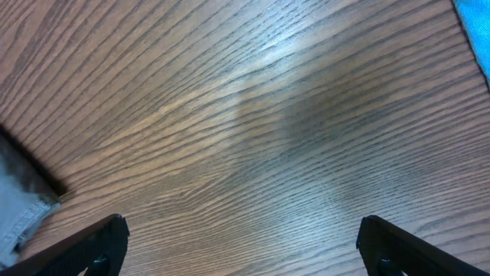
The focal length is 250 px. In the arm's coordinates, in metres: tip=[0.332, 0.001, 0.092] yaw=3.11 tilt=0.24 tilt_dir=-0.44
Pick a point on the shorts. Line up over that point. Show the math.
Shorts: at (16, 208)
Spot straight below the gripper: (272, 139)
Error right in the image ~ -0.260 m
Error up in the image ~ -0.092 m
Image right, in the arm's axes = (cos(yaw), sin(yaw)) = (cos(3.11), sin(3.11)) = (-1.000, 0.032)
Image up, in the arm's axes = (-sin(yaw), cos(yaw)) = (-0.032, -1.000)
Move = error right * image right + error up * image up = -0.260 * (-1.000, 0.032) + (-0.092) * (-0.032, -1.000) = (0.263, 0.084) m
Goal = tip + move = (0.332, 0.001) + (0.263, 0.084) = (0.595, 0.085) m
Distance to move = sqrt(0.263**2 + 0.084**2) = 0.276 m
Already lined up (within 0.02 m)? 0.276 >= 0.02, so no
